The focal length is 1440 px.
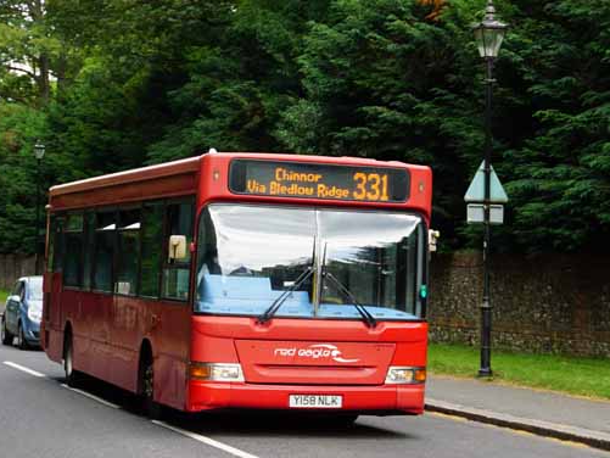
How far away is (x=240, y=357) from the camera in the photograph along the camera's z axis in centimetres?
1344

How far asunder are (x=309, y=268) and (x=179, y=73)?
3828 cm

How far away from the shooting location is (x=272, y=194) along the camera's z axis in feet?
45.4

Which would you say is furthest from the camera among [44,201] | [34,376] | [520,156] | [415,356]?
[44,201]

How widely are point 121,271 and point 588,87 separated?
11.6m

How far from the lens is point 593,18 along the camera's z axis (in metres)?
24.8

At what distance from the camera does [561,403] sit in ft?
58.4

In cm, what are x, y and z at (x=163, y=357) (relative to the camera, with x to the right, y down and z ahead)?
(-143, 130, 1453)

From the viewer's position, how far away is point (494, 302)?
29.7 metres

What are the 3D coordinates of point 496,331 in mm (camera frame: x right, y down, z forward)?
(3881, 2089, 29302)

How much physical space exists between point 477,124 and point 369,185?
49.1 ft

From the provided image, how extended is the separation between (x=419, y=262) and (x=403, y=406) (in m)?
1.41

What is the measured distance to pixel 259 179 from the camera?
1381 centimetres

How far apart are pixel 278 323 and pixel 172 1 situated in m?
36.4

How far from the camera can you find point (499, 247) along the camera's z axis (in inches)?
1135

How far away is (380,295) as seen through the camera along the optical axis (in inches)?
550

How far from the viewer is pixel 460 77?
1149 inches

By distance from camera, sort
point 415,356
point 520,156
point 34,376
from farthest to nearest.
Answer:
point 520,156, point 34,376, point 415,356

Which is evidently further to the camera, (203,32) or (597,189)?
(203,32)

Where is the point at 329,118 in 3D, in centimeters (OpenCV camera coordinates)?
(56, -253, 3311)

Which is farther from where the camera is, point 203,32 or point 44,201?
point 44,201

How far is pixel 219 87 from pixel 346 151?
12.5 metres

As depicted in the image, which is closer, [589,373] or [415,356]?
[415,356]
